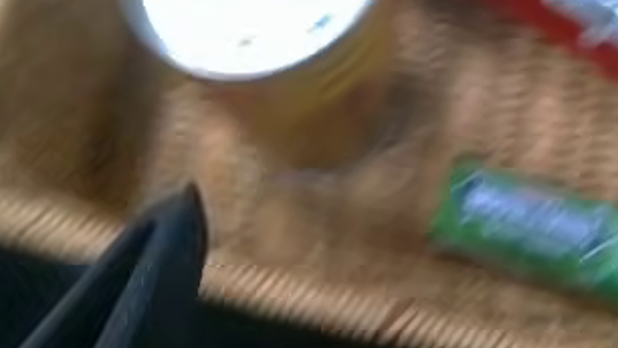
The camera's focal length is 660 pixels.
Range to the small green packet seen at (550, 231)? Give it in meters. Maybe 0.206 m.
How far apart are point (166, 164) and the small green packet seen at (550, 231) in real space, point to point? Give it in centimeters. Around 13.9 cm.
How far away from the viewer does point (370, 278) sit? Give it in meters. Roughly 0.232 m from the viewpoint.
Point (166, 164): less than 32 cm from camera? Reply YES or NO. YES.
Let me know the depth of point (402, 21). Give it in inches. Estimated at 9.9 in.
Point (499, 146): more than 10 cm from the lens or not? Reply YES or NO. YES.
